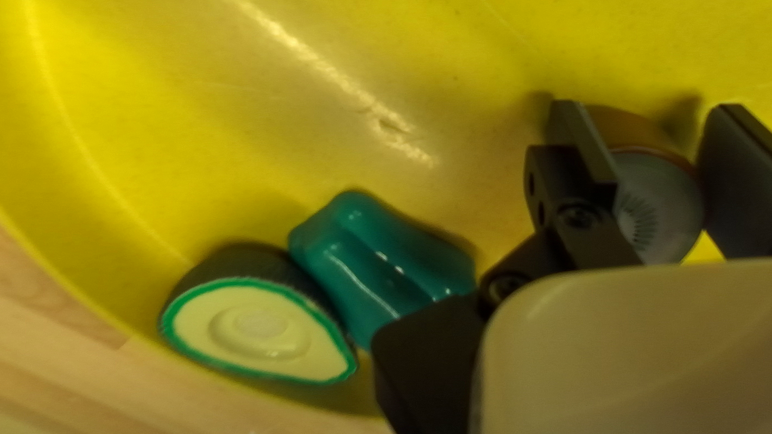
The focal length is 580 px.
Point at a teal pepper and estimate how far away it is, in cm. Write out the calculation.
Location: (386, 268)
Edges: (331, 298), (422, 230)
Apparent span = sqrt((422 - 331)**2 + (298 - 230)**2) = 114 px
Real span ~ 3.5 cm
Depth = focal length * real span / apparent span = 580 * 3.5 / 114 = 17.8 cm
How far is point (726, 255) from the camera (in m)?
0.136
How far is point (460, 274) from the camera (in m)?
0.180
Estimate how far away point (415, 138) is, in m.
0.166
